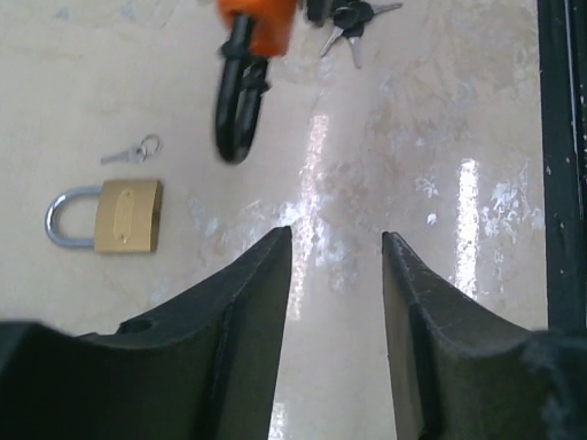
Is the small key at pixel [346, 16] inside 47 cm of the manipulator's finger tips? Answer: Yes.
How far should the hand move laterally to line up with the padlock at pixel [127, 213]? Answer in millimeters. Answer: 199 mm to the left.
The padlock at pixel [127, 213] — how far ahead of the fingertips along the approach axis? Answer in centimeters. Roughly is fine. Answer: 16 cm.
